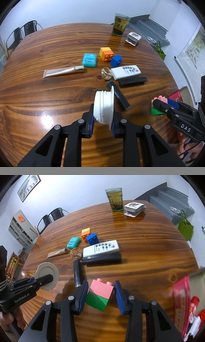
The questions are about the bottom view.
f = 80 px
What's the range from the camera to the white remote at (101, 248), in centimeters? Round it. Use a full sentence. The range from the camera to the white remote at (101, 248) is 22 centimeters.
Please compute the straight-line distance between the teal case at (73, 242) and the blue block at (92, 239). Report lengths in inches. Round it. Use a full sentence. The straight-line distance between the teal case at (73, 242) and the blue block at (92, 239) is 3 inches.
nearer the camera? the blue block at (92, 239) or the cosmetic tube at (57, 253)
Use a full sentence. From the camera's viewpoint, the closer of the blue block at (92, 239) and the cosmetic tube at (57, 253) is the blue block.
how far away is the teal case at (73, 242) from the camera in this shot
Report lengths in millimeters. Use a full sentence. The camera is separated from the teal case at (73, 242) by 267 millimeters.
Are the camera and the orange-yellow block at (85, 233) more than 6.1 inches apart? yes
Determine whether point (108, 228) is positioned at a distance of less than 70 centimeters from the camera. yes
